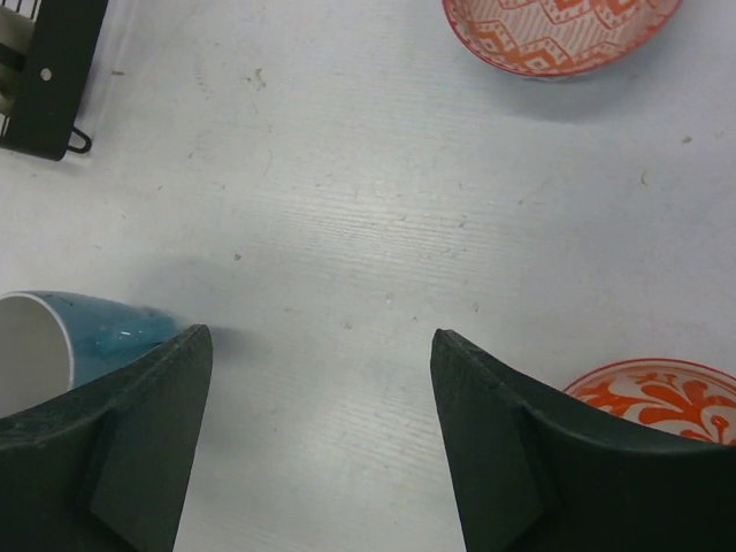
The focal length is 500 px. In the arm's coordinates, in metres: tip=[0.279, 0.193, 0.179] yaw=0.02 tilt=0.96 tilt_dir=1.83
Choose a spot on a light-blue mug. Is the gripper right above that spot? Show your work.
Light-blue mug: at (40, 362)
Spot straight below the gripper: (412, 316)
Error right in the image ~ -0.234 m
Error up in the image ~ -0.031 m
Image right, in the arm's axes = (cos(yaw), sin(yaw)) = (cos(0.02), sin(0.02)) = (1.000, 0.020)
Image up, in the arm's axes = (-sin(yaw), cos(yaw)) = (-0.020, 1.000)
Move = error right * image right + error up * image up = -0.234 * (1.000, 0.020) + (-0.031) * (-0.020, 1.000) = (-0.233, -0.036) m
Goal = tip + move = (0.279, 0.193) + (-0.233, -0.036) = (0.046, 0.157) m
Distance to move = sqrt((-0.233)**2 + (-0.036)**2) = 0.236 m
Lined up (within 0.02 m)? 0.236 >= 0.02, so no
